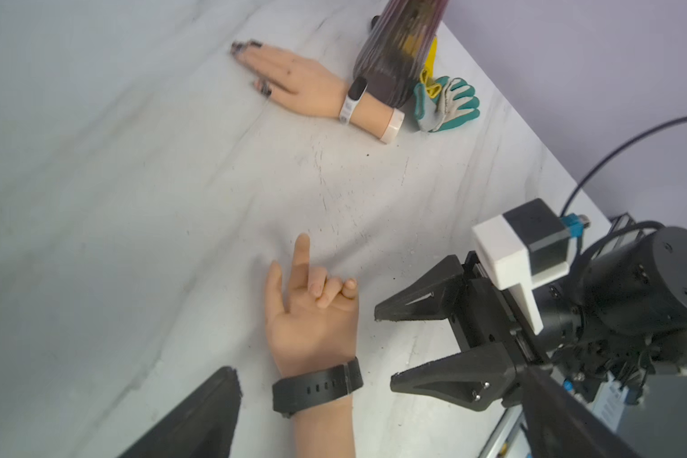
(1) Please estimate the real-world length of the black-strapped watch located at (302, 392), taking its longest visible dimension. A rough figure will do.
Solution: around 70 mm
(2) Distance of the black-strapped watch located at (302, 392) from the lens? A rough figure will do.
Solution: around 228 mm
